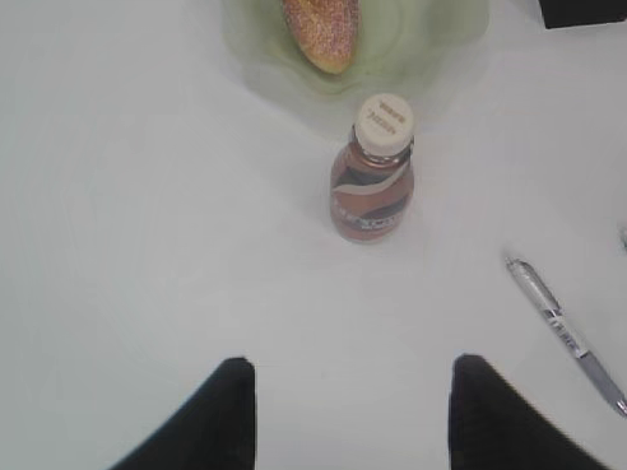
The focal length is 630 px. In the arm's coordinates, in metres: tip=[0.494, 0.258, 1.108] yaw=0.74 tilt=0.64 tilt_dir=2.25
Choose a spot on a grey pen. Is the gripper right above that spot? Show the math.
Grey pen: at (524, 273)
Going straight down, the gripper lands at: (326, 408)
Gap right in the picture ≈ 0.149 m
Gap up in the picture ≈ 0.099 m
Picture right, in the arm's axes = (cos(yaw), sin(yaw)) = (cos(0.74), sin(0.74)) = (0.738, 0.674)
Picture up, in the arm's axes = (-sin(yaw), cos(yaw)) = (-0.674, 0.738)
Move = gap right · picture right + gap up · picture up = 0.149 · (0.738, 0.674) + 0.099 · (-0.674, 0.738) = (0.043, 0.173) m
New position = tip + move = (0.494, 0.258) + (0.043, 0.173) = (0.537, 0.431) m
Distance to move = √(0.043² + 0.173²) = 0.178 m
Lined up (within 0.02 m)? 0.178 ≥ 0.02, so no
